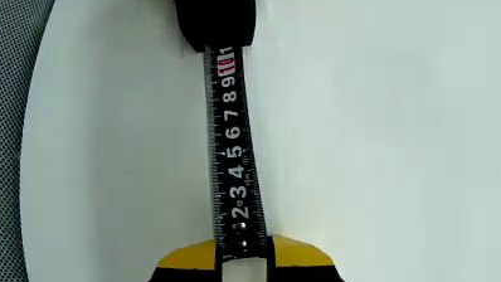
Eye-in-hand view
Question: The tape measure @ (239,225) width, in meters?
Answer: 0.022

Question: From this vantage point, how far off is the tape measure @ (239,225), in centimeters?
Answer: 11.8

